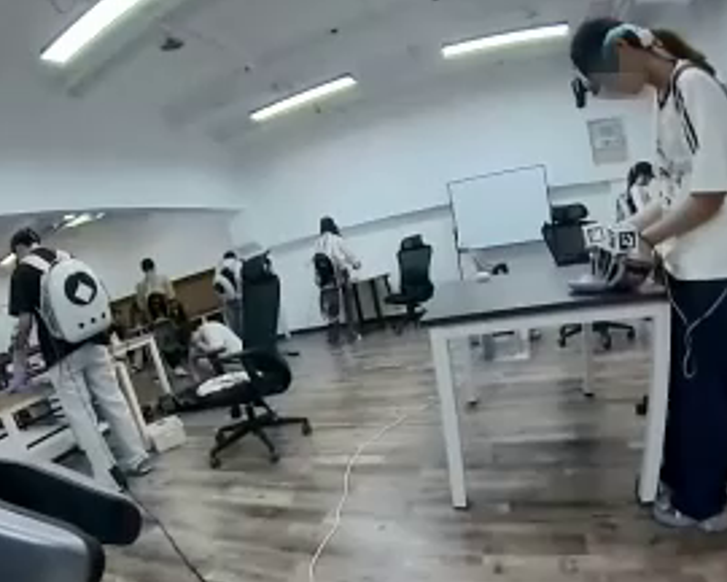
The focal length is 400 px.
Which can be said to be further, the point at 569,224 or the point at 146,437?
the point at 569,224

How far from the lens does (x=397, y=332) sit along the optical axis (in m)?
4.911

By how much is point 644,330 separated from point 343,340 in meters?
3.239

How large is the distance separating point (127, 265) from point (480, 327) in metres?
6.464

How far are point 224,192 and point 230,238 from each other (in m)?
0.682

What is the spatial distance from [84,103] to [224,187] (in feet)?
7.344

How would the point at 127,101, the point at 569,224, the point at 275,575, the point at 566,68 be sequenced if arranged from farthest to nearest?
the point at 566,68
the point at 127,101
the point at 569,224
the point at 275,575

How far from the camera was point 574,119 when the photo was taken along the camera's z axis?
4673 millimetres

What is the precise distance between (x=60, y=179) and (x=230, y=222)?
2.710m

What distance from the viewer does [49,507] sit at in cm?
15.4

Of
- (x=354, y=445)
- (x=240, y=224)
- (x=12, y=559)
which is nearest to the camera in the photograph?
(x=12, y=559)

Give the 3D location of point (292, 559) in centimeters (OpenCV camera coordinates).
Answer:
(-24.5, 92.7, 119.5)

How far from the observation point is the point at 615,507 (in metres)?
1.181

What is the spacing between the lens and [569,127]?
4.704 meters

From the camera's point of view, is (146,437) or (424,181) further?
(424,181)

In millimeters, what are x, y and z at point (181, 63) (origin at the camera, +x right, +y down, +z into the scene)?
(-1713, -2357, 3829)

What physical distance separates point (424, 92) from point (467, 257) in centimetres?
206.1

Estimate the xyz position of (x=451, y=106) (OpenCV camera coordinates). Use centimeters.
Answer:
(104.9, -224.4, 499.1)

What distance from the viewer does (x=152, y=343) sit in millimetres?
3701

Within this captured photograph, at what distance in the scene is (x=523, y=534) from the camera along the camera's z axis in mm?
1145

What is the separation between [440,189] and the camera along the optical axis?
514.5 cm

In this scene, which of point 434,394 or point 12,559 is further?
point 434,394

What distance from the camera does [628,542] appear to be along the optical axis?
3.284 ft
